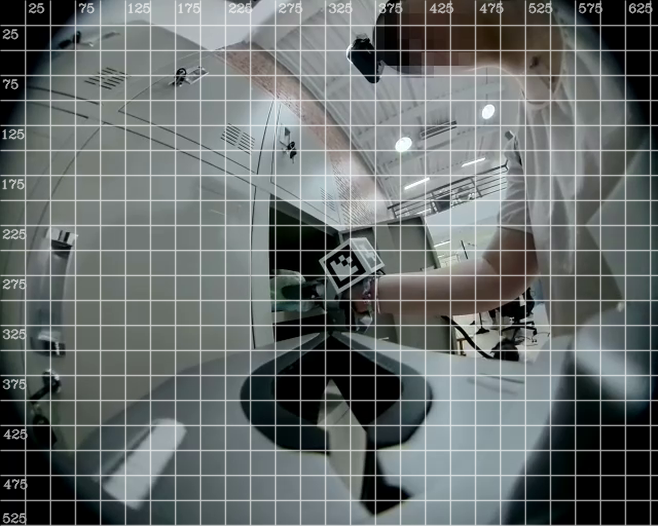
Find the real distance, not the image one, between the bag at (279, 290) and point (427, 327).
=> 37.6 cm
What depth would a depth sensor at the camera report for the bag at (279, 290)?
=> 32.5 cm
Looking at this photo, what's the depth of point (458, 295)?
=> 19.8 cm
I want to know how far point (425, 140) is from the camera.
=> 348.0 cm
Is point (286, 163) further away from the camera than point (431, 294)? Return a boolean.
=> true
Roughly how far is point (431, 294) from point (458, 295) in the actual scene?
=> 4.3 cm
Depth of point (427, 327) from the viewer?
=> 34.3 cm
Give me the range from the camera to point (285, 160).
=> 32.9 cm
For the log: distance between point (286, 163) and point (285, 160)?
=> 0.9 cm
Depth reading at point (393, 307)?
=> 24.6 cm
